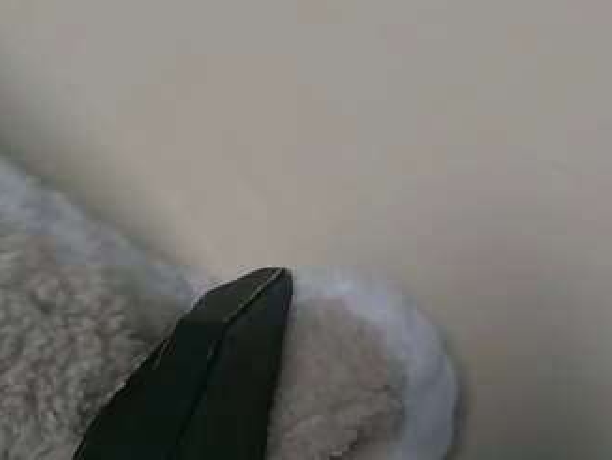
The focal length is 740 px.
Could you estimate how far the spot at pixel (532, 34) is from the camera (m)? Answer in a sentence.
The spot at pixel (532, 34) sits about 0.149 m away.
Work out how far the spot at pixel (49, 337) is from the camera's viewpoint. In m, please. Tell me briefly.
Maybe 0.121 m.
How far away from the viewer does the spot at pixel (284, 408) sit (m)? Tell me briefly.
0.127 m, roughly.
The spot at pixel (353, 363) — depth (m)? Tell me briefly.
0.127 m.
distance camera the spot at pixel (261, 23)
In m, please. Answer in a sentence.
The camera is 0.141 m from the spot at pixel (261, 23).
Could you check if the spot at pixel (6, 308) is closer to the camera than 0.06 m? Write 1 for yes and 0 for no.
0
